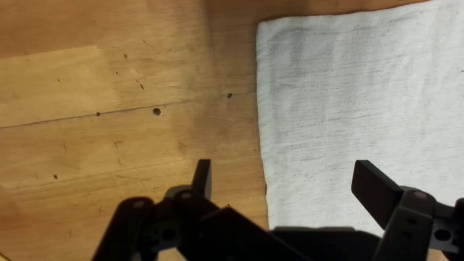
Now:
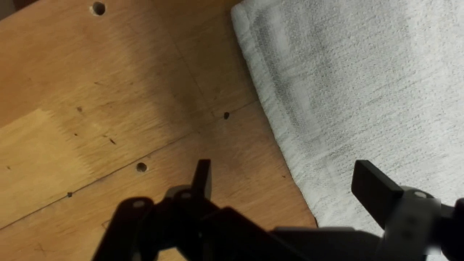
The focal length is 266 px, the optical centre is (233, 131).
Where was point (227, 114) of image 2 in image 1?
[230, 94]
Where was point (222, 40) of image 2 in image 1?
[244, 42]
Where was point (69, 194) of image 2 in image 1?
[98, 114]
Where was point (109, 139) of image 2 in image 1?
[140, 84]
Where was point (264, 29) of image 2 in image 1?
[277, 45]
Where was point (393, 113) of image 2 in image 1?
[343, 132]
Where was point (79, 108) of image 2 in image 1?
[125, 55]
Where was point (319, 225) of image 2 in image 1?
[267, 191]
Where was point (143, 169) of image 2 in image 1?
[157, 113]
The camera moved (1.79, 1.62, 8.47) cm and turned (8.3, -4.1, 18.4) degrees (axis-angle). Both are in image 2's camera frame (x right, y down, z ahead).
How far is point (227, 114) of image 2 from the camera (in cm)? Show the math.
Same point in image 1: (230, 94)
Lens distortion: small
Without the rotation = (230, 94) rotated by (-8.3, 4.1, -18.4) degrees = (243, 132)
Disparity in y = 132 - 114 = 18 px
Pixels from centre = 132 - 131 = 1 px
Depth = (focal length * move down - pixels from centre * move ahead) / disparity = (266 * 1.62 - 1 * 8.47) / 18 = (430.92 - 8.47) / 18 = 422.45 / 18 = 23.5 cm
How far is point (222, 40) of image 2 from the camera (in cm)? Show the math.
Same point in image 1: (244, 42)
Lens distortion: small
Without the rotation = (244, 42) rotated by (-8.3, 4.1, -18.4) degrees = (240, 80)
Disparity in y = 80 - 40 = 40 px
Pixels from centre = 80 - 131 = -51 px
Depth = (focal length * move down - pixels from centre * move ahead) / disparity = (266 * 1.62 - (-51) * 8.47) / 40 = (430.92 - (-431.97)) / 40 = 862.89 / 40 = 21.6 cm
